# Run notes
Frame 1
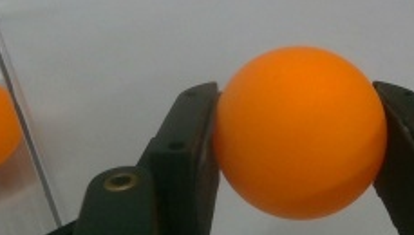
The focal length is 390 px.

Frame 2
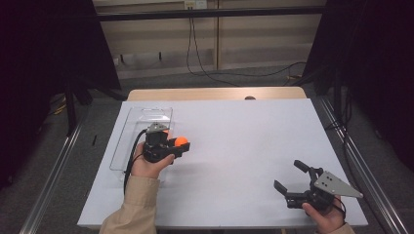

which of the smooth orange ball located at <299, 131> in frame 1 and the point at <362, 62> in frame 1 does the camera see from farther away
the point at <362, 62> in frame 1
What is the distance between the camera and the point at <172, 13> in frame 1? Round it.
~26 cm
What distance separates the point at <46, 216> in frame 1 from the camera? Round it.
~19 cm
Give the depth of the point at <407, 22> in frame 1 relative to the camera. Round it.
~28 cm
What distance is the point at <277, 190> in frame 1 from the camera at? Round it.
~7 cm
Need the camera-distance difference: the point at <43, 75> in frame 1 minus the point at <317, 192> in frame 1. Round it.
~15 cm
